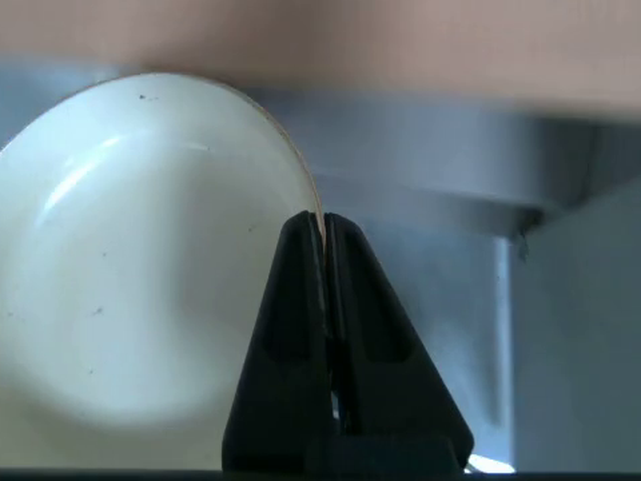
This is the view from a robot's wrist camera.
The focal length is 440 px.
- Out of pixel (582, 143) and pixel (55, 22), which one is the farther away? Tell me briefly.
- Pixel (582, 143) sits farther back.
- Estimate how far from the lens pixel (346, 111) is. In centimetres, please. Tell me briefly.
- Somewhere near 58.5 centimetres.
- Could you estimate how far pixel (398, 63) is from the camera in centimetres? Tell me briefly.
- Its depth is about 21.1 centimetres.
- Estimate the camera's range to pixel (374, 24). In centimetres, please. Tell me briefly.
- Looks like 21.5 centimetres.
